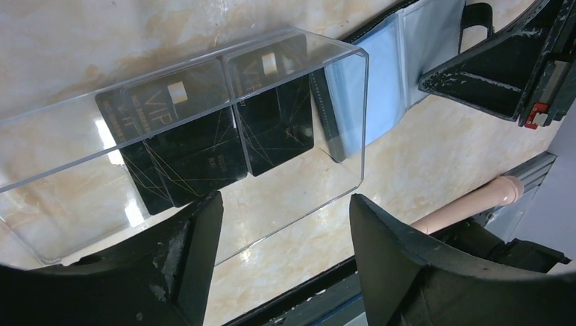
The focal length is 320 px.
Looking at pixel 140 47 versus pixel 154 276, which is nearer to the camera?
pixel 154 276

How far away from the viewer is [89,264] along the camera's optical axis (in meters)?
0.068

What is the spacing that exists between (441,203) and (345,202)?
21.7 cm

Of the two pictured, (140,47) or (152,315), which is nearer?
(152,315)

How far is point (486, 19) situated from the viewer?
11.13 inches

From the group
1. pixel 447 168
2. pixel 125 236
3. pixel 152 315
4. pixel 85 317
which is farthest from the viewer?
pixel 447 168

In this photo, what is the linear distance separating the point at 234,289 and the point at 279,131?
0.173 meters

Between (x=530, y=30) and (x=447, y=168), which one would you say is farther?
(x=447, y=168)

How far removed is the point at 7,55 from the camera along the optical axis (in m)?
0.135

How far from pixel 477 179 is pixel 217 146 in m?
0.453

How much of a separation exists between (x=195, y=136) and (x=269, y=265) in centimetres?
17.5

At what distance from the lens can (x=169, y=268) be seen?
85 mm

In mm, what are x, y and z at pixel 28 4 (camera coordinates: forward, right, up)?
(130, -108, 66)

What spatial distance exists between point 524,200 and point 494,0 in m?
0.571

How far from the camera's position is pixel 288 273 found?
344mm

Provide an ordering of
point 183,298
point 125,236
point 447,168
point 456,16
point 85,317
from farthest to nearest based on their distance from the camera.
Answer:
point 447,168 → point 456,16 → point 125,236 → point 183,298 → point 85,317

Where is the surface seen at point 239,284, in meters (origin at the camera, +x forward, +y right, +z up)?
(0.307, -0.047, -0.116)

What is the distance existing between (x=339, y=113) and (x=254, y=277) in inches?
7.10

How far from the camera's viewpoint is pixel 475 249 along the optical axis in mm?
497

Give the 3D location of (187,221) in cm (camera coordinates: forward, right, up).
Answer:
(10.4, -3.3, -1.9)

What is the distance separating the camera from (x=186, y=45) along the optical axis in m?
0.172

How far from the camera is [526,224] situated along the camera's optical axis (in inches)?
30.05

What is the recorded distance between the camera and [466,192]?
1.651 feet
